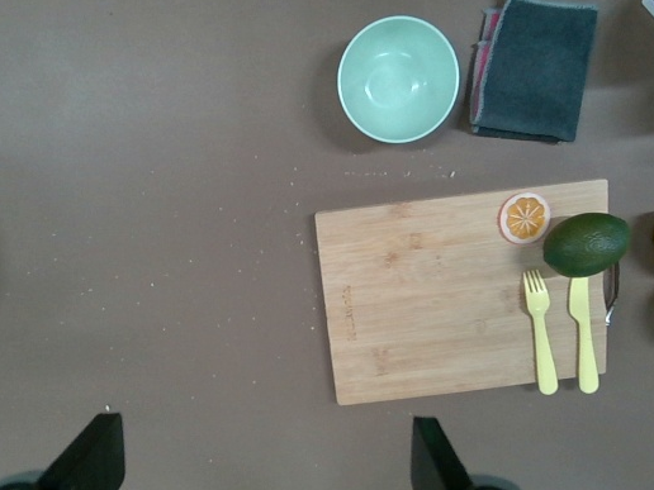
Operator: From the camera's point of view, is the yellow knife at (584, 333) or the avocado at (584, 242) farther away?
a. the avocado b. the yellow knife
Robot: b
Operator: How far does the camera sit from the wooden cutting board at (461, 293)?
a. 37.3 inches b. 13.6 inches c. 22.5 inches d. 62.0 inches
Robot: c
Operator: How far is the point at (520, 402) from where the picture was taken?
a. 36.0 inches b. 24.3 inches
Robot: b
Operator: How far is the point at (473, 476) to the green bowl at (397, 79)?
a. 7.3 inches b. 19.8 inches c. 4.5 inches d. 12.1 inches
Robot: b
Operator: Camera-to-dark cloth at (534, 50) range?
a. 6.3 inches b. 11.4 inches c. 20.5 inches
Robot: c
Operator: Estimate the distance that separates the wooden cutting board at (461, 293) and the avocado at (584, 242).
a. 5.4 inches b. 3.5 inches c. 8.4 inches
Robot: a
